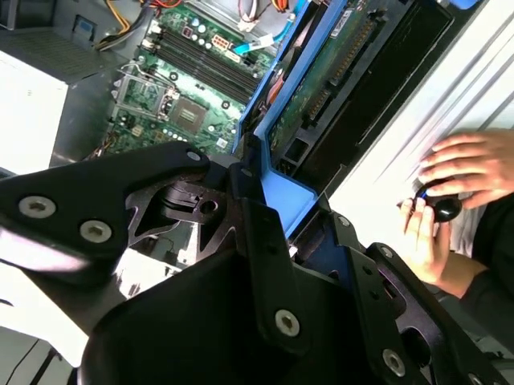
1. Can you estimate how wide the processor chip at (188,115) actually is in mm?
Looks like 41 mm.
